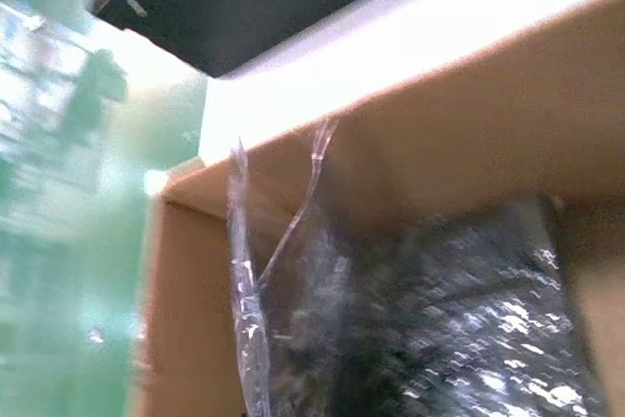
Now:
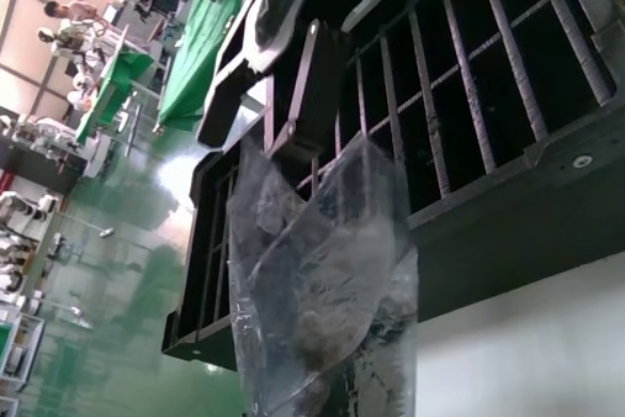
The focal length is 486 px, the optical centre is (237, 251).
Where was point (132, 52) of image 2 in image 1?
out of view
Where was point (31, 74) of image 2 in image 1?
out of view
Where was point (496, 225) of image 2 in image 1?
out of view
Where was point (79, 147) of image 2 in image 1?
out of view
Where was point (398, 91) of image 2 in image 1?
out of view
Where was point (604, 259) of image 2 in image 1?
out of view
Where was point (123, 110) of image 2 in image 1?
out of view
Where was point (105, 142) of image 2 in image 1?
out of view
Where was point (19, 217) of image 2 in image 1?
out of view
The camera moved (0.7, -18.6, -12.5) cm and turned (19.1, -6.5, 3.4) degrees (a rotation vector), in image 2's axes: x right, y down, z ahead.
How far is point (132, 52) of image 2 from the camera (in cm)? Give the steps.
Match in image 1: out of view, so can't triangulate
Depth ≈ 545.8 cm
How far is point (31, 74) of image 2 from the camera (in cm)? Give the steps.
Match in image 1: out of view, so can't triangulate
Depth ≈ 786.1 cm
